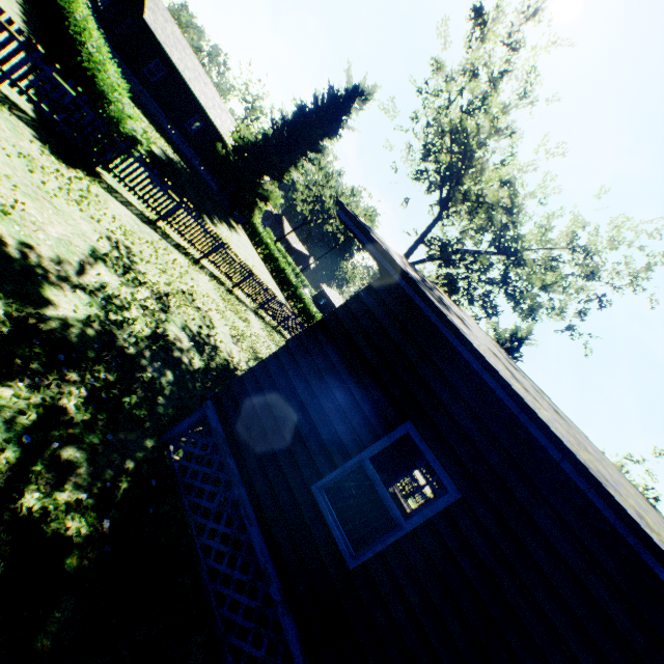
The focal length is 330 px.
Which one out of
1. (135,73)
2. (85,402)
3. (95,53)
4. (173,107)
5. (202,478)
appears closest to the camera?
(85,402)

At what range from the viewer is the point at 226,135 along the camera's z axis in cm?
3447

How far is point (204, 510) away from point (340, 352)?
3.40 metres

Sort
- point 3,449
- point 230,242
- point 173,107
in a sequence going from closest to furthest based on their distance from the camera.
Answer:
point 3,449
point 230,242
point 173,107

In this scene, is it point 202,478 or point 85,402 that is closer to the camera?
point 85,402

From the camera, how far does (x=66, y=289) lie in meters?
5.72

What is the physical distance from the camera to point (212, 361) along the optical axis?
9.16 metres

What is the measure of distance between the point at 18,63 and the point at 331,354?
1050 centimetres

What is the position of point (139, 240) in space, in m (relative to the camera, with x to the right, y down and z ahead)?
(-5.74, -2.74, 9.91)

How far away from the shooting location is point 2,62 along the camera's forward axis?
788 centimetres

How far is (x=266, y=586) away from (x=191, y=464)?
2.05m

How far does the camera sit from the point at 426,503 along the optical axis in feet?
41.4

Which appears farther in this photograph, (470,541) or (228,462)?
(228,462)

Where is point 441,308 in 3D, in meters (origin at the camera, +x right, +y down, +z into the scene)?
(1.18, -0.25, 3.59)

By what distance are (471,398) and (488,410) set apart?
229 millimetres

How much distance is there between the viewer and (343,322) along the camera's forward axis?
5.25 meters

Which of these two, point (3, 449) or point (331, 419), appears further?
point (331, 419)

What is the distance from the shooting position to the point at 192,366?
8.00 m

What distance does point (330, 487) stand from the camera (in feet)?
27.0

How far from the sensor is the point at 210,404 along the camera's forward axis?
534cm

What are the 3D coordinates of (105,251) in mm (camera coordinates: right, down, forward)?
(-5265, -1867, 7711)

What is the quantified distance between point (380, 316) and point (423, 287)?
1209mm

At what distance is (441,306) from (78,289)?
6153 millimetres
